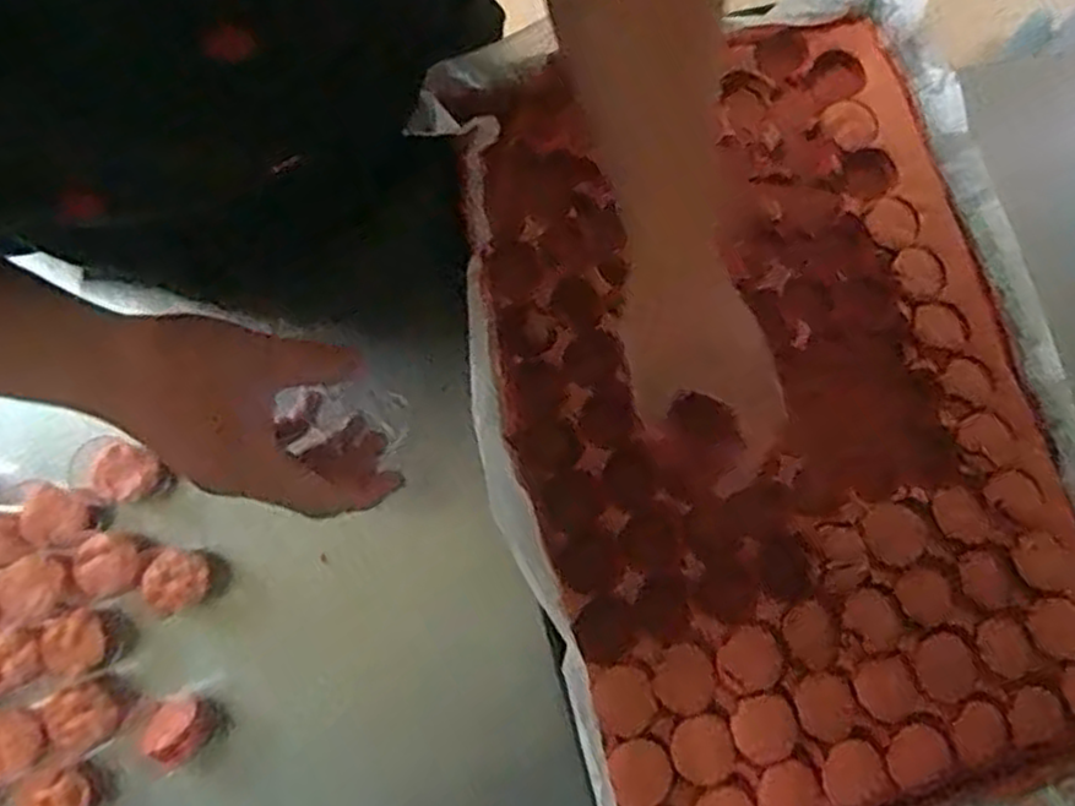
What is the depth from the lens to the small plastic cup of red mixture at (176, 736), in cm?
55.6
